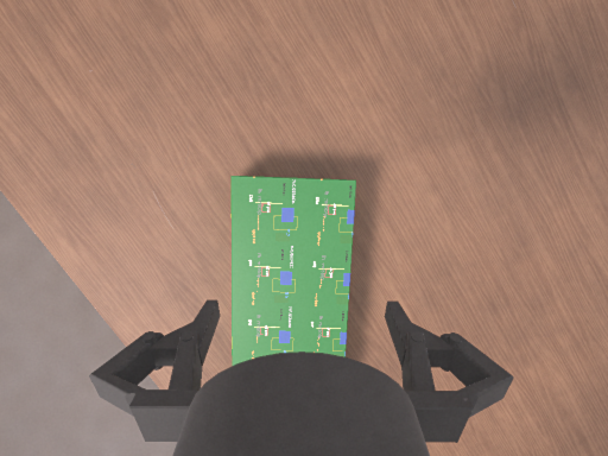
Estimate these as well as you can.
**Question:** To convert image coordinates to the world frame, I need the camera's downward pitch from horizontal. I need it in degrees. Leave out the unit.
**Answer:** 81

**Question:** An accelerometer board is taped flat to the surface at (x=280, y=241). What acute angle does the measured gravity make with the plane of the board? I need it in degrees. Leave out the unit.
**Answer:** 90

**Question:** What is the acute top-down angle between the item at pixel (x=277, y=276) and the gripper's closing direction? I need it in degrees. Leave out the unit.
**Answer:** 88

